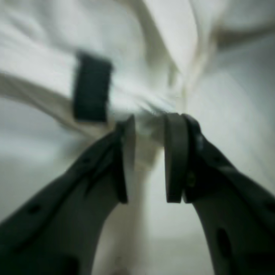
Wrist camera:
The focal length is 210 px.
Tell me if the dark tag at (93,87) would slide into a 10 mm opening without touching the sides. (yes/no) no
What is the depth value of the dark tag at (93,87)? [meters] 0.121
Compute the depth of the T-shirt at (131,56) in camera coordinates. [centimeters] 12.4
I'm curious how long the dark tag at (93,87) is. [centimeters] 3.9
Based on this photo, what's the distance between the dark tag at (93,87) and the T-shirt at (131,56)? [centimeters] 2.9
